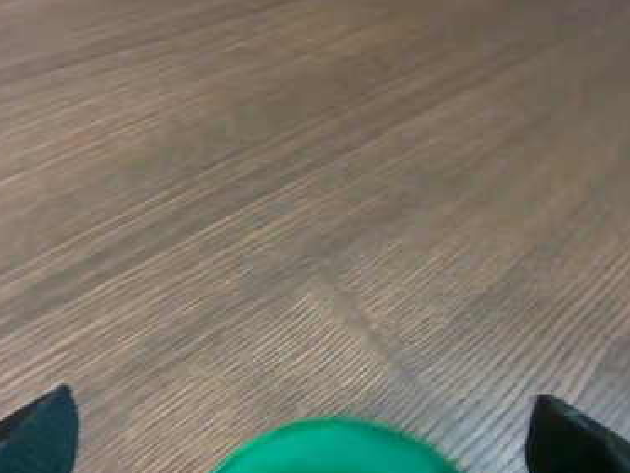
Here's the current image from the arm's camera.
Question: How far into the scene is the point at (157,235), counting from the camera?
Options: 0.437 metres | 0.225 metres
Answer: 0.225 metres

Question: is the camera less than 0.7 metres away from the point at (44,17)
Options: Yes | No
Answer: Yes

Question: Work out how far the point at (423,38) is from the camera's viewpoint.
Options: 0.489 metres | 0.702 metres | 0.340 metres | 0.237 metres
Answer: 0.340 metres

Question: Is the point at (450,184) in excess of 0.5 metres from the lens?
Options: Yes | No
Answer: No

